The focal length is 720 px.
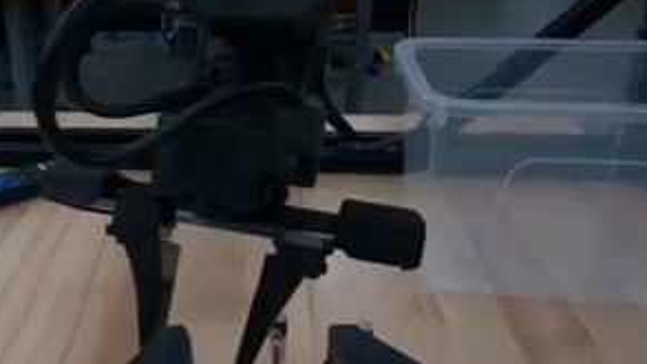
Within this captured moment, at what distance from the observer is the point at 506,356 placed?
1.584ft

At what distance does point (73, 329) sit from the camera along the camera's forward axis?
46.6cm

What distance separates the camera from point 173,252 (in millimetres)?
373

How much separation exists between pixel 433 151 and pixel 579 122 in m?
0.09

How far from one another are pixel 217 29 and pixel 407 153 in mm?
386

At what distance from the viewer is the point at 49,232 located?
1.937 ft

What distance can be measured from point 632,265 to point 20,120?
2.107 ft

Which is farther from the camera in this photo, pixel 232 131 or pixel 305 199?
pixel 305 199

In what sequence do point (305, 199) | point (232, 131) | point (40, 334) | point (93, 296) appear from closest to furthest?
point (232, 131) < point (40, 334) < point (93, 296) < point (305, 199)

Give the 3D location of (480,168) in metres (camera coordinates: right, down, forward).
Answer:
(0.099, -0.008, 0.501)

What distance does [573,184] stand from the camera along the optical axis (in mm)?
513

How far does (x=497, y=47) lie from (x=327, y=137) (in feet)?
0.67

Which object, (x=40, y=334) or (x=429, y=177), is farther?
(x=429, y=177)

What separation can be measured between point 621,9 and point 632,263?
276 millimetres

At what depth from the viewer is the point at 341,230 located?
13.38 inches

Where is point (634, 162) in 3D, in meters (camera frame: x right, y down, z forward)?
(0.194, -0.011, 0.504)

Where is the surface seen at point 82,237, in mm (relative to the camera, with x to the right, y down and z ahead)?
(-206, 47, 586)

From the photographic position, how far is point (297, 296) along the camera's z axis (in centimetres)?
53.0

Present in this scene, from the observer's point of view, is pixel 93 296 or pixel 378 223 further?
pixel 93 296

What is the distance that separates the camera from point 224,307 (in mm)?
506

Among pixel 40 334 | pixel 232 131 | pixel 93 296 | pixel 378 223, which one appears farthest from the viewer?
pixel 93 296

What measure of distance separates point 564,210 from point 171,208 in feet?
0.96

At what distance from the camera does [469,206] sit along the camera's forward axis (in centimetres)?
51.7
